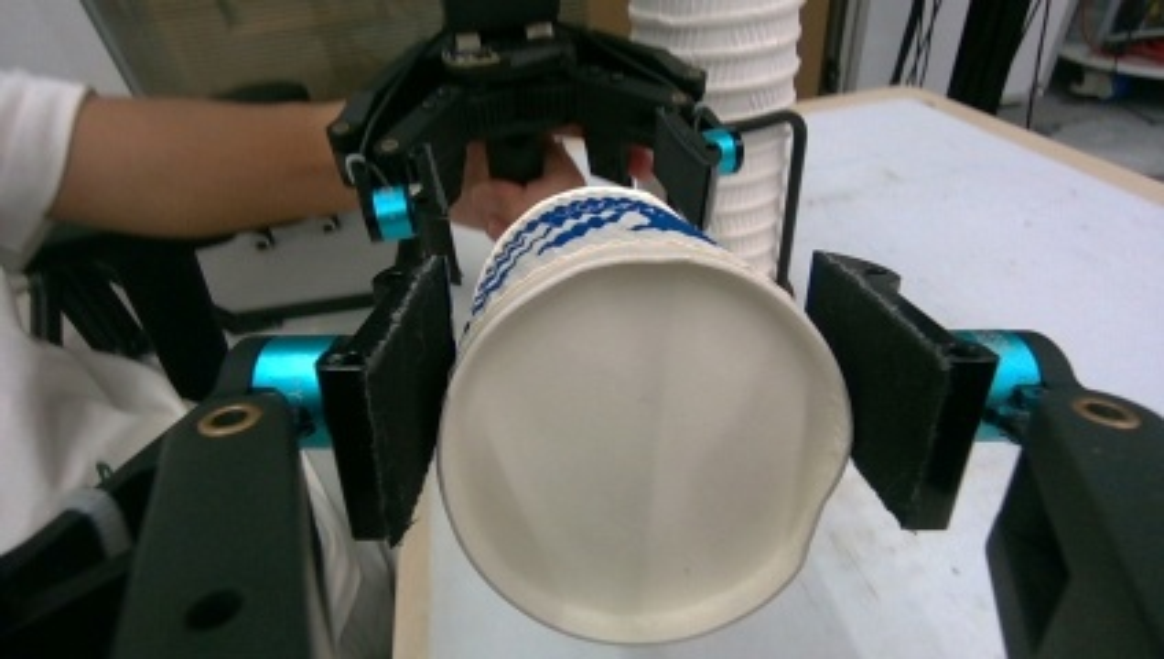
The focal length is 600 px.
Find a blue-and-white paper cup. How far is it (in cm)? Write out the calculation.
Pixel: (643, 446)
Edge pixels: (460, 351), (822, 505)
Span in the image = √((822 - 460)² + (505 - 351)²) = 393 px
Physical span ≈ 5.7 cm
Depth = focal length × physical span / span in the image = 600 × 5.7 / 393 = 8.7 cm
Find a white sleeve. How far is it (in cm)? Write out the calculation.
Pixel: (37, 100)
Edge pixels: (43, 78), (43, 234)
Span in the image = 234 - 78 = 156 px
Physical span ≈ 9.2 cm
Depth = focal length × physical span / span in the image = 600 × 9.2 / 156 = 35.4 cm
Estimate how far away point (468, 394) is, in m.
0.080
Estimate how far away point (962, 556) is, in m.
0.225
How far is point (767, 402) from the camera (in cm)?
8.2
